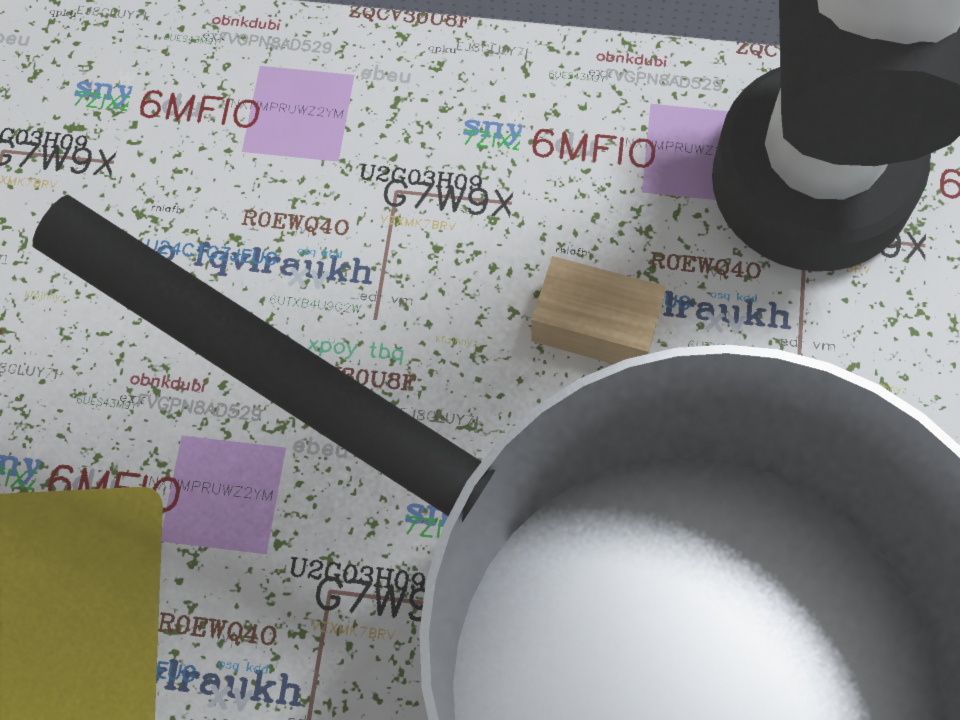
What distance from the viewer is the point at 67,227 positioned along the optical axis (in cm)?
47.3

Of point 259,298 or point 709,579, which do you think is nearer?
point 709,579

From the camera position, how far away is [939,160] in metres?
0.635

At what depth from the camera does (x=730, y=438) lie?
1.832 ft

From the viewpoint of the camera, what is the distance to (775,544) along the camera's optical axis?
0.571 metres

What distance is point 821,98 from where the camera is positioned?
1.634 ft

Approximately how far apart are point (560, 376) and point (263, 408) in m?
0.126

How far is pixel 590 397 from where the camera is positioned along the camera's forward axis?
492mm

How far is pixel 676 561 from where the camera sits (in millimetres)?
569

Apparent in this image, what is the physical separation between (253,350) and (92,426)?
16.0 cm

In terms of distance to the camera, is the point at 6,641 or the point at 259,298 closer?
the point at 6,641

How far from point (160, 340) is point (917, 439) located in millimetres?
317

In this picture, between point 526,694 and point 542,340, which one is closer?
point 526,694

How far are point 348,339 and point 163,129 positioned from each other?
0.136 m

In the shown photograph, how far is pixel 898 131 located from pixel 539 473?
181mm

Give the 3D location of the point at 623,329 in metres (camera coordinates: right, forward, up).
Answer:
(0.059, 0.584, 0.013)

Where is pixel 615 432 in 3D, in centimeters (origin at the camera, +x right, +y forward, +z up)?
(5.1, 54.1, -2.8)

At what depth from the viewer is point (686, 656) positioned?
0.556 meters

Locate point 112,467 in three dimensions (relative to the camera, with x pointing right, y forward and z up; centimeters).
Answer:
(-15.3, 59.3, -4.5)

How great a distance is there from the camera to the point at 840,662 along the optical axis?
553mm

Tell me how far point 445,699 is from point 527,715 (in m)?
0.057
